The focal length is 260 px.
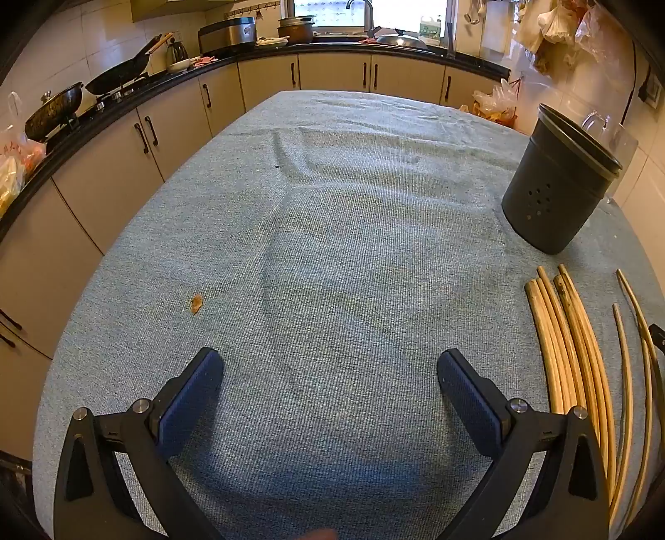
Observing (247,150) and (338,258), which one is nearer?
(338,258)

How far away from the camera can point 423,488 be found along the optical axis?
6.8 centimetres

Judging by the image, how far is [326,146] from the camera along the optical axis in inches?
8.28

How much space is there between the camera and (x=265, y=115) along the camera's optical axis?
0.272 metres

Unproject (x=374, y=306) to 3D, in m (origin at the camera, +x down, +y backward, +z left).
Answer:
(0.013, -0.116, -0.020)

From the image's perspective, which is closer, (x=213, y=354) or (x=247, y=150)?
(x=213, y=354)

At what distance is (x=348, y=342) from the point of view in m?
0.106

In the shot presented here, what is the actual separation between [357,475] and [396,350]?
0.180 ft

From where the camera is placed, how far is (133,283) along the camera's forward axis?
12.2 centimetres

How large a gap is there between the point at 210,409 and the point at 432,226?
155mm

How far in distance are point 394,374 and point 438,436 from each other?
33 mm

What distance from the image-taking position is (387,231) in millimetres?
144

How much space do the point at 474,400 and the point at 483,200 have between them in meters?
0.159

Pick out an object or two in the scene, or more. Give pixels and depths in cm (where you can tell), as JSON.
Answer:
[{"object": "cloth-covered table", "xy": [333, 208], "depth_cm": 15.6}, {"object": "small brown scrap", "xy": [196, 303], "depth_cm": 11.6}, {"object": "dark grey perforated utensil holder", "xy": [553, 187]}]

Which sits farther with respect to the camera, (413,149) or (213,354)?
(413,149)

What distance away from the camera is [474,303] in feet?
0.381

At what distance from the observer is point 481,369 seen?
0.314 ft

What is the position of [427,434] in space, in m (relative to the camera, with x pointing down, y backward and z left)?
(0.062, -0.081, -0.038)
